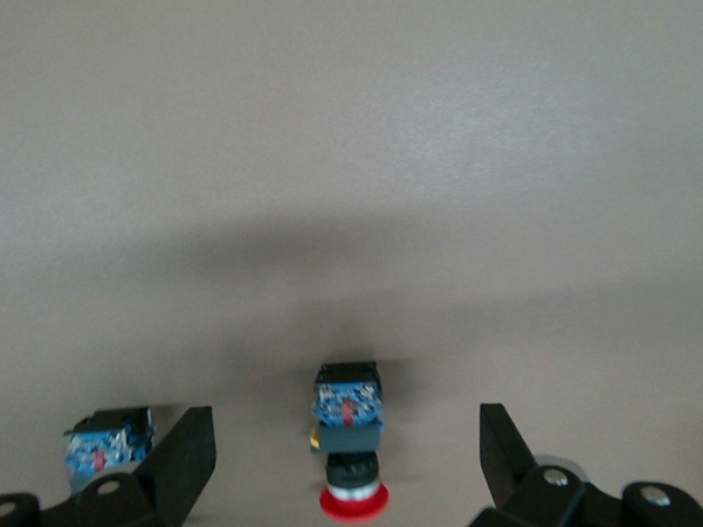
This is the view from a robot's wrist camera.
After going 10 centimetres forward, am I still short of the red button at pixel column 350, row 439? (Y/N)
N.

Along the gripper's own up/down axis, how far is the red button at pixel column 350, row 439 from the gripper's pointing line, in cm?
Down by 4.6 centimetres.

